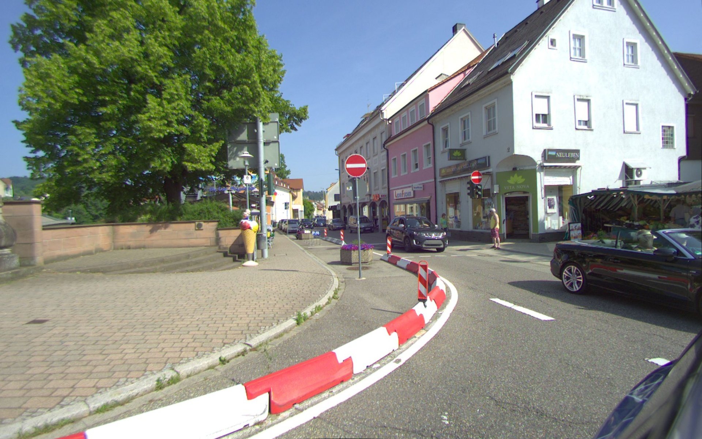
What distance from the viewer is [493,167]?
1799 cm

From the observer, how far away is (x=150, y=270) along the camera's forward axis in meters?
9.79

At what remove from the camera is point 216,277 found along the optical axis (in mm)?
9200

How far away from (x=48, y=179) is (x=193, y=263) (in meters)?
8.22

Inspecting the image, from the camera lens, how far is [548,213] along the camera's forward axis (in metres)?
17.8

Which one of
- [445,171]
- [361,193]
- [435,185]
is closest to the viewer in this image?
[445,171]

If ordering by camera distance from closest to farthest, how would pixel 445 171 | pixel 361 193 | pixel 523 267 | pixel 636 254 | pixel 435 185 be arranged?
1. pixel 636 254
2. pixel 523 267
3. pixel 445 171
4. pixel 435 185
5. pixel 361 193

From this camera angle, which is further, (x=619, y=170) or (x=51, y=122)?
(x=619, y=170)

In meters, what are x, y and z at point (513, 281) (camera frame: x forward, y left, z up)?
(8.62, -3.98, -1.52)

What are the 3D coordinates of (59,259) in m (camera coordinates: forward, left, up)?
(10.40, 8.23, -1.21)

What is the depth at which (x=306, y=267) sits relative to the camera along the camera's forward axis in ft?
38.3

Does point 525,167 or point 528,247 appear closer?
point 528,247

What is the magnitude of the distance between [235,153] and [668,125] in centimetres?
2242

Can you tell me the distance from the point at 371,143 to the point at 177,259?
28270 mm

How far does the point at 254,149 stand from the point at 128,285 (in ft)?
29.3

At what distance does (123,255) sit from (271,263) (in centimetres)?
465

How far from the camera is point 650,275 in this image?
5711 millimetres

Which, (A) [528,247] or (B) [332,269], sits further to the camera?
(A) [528,247]

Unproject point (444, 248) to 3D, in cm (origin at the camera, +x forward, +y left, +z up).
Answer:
(1640, -443, -144)

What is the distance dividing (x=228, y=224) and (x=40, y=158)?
7.84 m

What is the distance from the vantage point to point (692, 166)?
71.1 ft

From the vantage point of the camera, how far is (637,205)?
1553 cm

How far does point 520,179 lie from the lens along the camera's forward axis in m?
17.3
